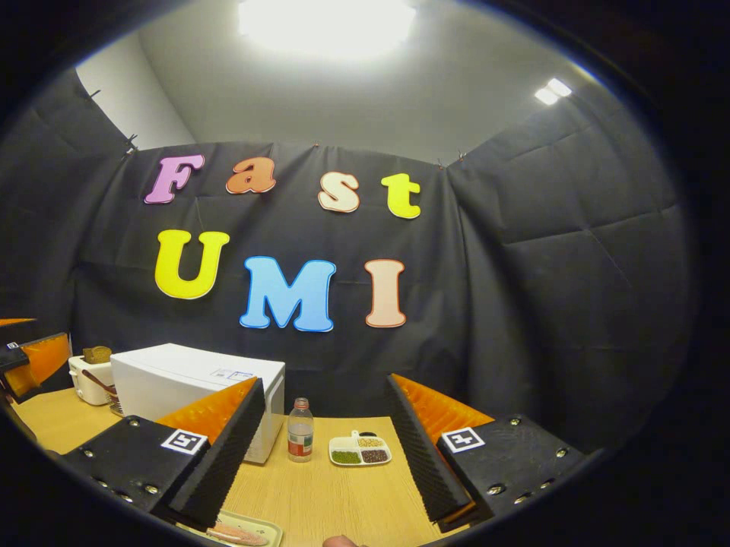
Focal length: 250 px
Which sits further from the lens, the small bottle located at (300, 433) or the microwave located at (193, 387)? The small bottle
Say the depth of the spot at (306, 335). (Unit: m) 0.89 m
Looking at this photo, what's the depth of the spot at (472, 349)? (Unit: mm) 847 mm
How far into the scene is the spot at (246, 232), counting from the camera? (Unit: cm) 91 cm
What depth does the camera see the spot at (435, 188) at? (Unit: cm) 114 cm
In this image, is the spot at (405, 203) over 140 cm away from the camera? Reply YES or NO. NO
